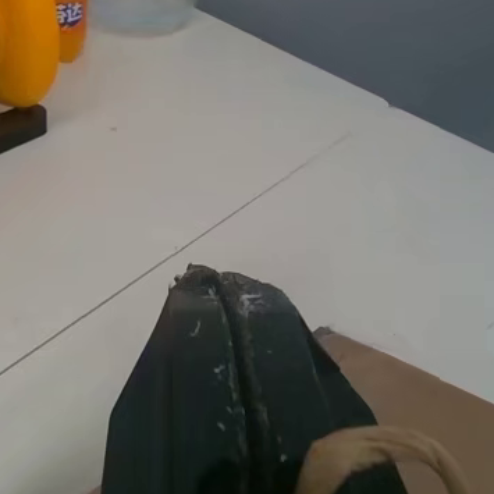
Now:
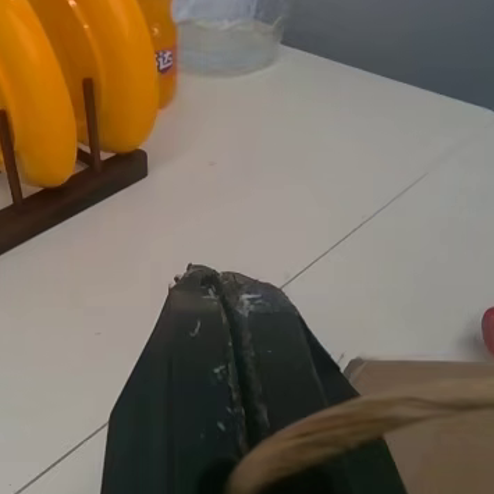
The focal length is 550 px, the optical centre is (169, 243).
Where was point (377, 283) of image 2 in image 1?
[262, 256]
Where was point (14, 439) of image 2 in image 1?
out of view
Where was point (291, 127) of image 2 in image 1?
[197, 95]
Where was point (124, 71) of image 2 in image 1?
[23, 21]
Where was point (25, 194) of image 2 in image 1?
out of view
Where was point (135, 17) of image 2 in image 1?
out of view
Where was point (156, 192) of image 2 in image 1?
[54, 151]
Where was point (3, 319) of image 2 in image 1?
out of view
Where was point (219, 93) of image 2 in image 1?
[128, 53]
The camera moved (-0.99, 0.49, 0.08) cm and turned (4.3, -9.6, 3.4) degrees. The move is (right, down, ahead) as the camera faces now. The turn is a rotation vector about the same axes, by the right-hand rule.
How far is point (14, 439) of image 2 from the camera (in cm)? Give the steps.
Match in image 1: out of view, so can't triangulate
Estimated depth: about 27.7 cm
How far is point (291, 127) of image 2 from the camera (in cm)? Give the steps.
Match in image 1: (197, 95)
Lens distortion: small
With the camera's turn undone = (197, 95) rotated by (-4.3, 9.6, -3.4) degrees = (282, 132)
Parallax in x = 282 - 291 = -9 px, too small to triangulate
Estimated depth: about 53.5 cm
